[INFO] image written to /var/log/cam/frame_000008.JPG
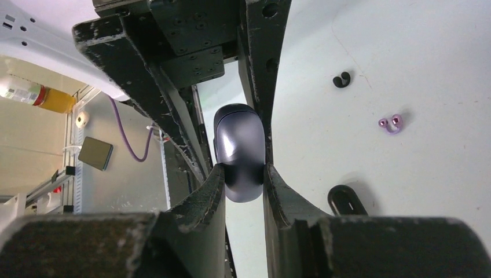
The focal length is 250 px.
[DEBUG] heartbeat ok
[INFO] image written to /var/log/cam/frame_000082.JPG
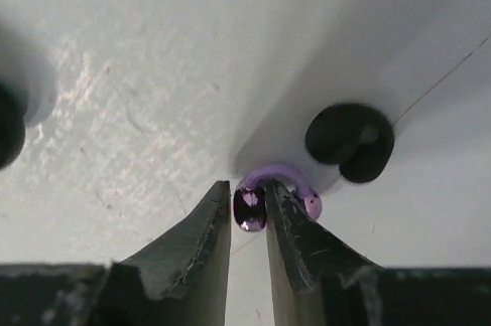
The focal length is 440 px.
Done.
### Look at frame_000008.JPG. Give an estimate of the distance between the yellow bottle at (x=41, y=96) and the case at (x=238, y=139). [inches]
Estimated: 37.7 in.

